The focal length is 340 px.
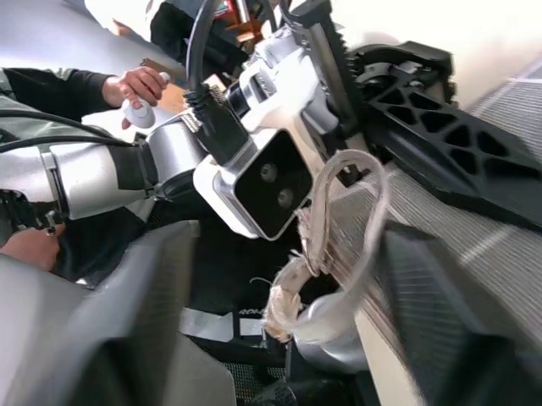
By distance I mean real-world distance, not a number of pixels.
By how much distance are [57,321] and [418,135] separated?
0.794 ft

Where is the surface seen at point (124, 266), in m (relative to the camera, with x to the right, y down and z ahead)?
(-0.031, 0.014, 0.074)

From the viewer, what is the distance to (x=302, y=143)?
0.477 feet

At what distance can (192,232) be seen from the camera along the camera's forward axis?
3.92 inches

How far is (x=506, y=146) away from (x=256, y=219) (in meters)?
0.087

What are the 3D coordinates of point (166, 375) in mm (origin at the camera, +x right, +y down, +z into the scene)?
(-23, 39, 76)

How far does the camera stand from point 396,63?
130 mm

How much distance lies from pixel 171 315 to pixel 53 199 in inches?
8.68

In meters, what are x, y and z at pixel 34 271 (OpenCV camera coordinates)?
(-0.167, 0.050, 0.237)

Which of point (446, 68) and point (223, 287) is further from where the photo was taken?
point (223, 287)

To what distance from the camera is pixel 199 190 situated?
15.1 centimetres

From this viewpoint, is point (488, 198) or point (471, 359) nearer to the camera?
point (471, 359)

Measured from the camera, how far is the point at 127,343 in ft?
0.213

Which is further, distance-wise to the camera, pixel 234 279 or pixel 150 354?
pixel 234 279

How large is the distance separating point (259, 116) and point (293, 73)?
0.033 meters

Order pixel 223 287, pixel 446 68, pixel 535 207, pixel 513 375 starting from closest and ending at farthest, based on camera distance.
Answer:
pixel 513 375 → pixel 535 207 → pixel 446 68 → pixel 223 287

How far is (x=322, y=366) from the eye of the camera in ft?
1.286

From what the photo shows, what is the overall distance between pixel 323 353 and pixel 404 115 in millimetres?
349

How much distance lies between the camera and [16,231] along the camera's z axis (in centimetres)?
23.5

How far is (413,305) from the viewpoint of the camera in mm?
75

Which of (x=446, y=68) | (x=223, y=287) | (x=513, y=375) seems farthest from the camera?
(x=223, y=287)

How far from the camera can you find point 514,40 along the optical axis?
0.183m
